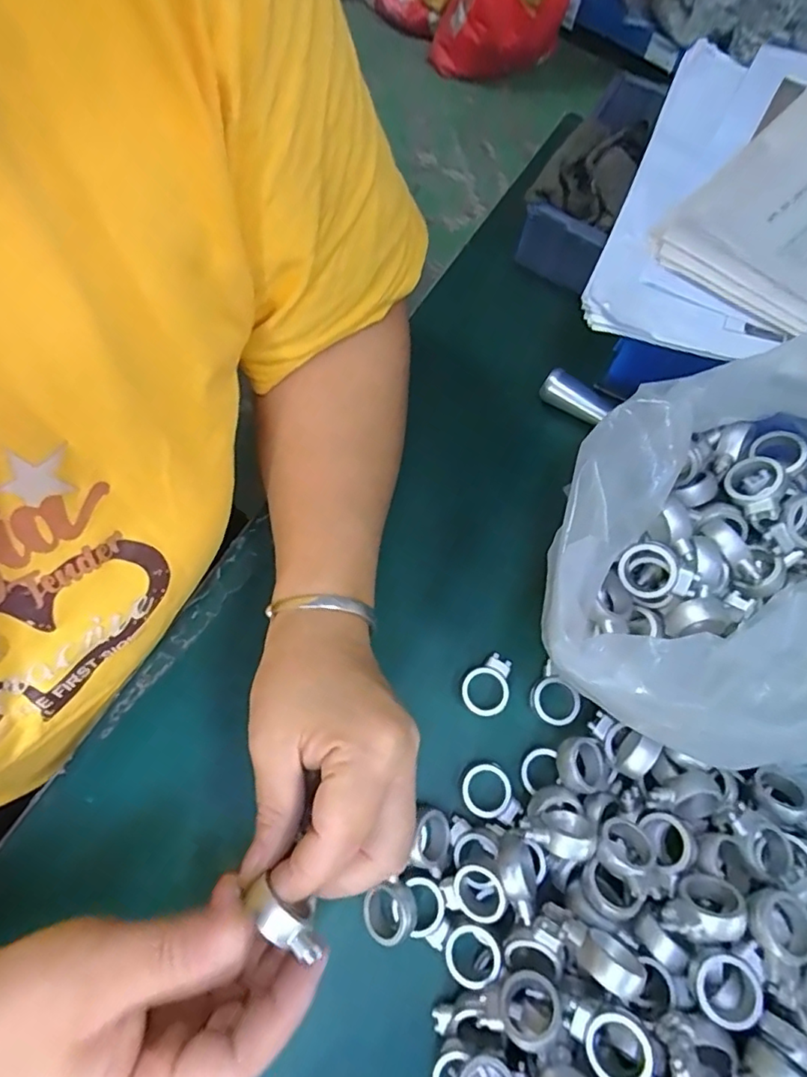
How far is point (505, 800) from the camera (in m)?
0.28
